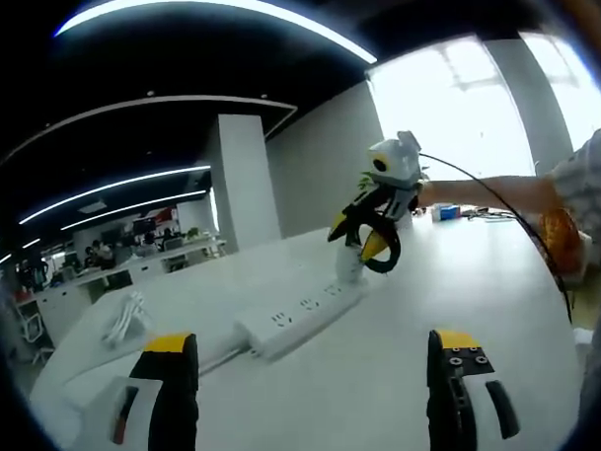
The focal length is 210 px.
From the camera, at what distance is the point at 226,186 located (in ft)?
9.168

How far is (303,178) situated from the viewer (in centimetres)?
347.9

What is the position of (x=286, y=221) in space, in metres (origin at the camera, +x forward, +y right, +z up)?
(4.070, -0.269, 0.077)

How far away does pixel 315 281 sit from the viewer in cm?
41.1

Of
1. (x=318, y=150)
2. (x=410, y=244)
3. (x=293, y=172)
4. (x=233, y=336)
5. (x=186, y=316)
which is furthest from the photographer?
(x=293, y=172)

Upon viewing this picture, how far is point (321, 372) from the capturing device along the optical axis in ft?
0.502

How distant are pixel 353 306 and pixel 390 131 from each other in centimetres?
248.7

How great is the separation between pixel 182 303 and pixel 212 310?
0.125 m

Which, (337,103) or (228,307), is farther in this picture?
(337,103)

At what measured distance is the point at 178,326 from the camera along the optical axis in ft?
0.940

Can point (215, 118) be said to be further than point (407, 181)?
Yes

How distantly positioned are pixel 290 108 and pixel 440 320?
3435mm

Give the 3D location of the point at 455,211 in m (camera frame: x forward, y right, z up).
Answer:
(0.791, 0.731, 0.078)

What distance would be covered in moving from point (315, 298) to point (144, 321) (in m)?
0.304

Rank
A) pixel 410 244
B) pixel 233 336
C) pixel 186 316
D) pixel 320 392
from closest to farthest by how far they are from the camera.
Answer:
pixel 320 392, pixel 233 336, pixel 186 316, pixel 410 244

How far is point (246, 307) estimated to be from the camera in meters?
0.342

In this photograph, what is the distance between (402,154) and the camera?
0.257m

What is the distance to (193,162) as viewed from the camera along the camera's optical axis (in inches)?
167.10

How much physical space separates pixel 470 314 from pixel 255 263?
631mm

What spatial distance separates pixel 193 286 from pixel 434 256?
0.631 m

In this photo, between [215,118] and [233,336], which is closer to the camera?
[233,336]

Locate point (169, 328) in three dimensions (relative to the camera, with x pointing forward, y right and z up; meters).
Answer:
(0.281, -0.233, -0.175)

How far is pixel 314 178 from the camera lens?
3.282 metres
